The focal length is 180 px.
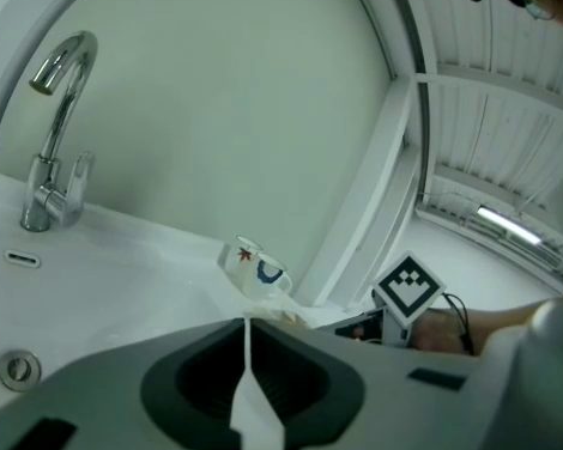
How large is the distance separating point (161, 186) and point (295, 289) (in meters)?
1.129

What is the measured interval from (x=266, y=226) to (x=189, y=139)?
0.480m

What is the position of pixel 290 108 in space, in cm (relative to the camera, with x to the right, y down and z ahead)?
(4.8, -46.2, 65.3)

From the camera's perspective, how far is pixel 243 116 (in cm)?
53.1

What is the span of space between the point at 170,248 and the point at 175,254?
0.057ft

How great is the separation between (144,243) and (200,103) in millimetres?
405

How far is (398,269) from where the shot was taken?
19.2 centimetres

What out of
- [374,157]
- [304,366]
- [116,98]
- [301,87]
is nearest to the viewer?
[304,366]

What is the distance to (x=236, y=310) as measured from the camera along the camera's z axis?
314 mm

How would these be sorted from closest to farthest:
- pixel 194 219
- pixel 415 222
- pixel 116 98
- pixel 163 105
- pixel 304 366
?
pixel 304 366 < pixel 116 98 < pixel 163 105 < pixel 194 219 < pixel 415 222

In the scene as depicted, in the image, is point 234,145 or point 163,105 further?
point 234,145

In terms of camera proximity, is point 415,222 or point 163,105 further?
point 415,222

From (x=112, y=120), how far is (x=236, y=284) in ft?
1.641

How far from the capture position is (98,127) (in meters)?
0.258

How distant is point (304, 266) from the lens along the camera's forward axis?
4.076ft

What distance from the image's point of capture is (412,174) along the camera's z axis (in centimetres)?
201.2

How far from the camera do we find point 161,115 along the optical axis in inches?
14.05

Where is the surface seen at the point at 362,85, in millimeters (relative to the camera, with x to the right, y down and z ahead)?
(547, -887, 979)

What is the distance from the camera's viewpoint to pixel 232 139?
1.751 feet

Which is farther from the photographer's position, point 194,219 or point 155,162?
point 194,219

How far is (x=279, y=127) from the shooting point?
0.651m

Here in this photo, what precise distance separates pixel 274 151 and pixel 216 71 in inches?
13.71

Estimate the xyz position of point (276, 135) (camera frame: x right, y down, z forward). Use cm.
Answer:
(-1.3, -34.1, 65.3)
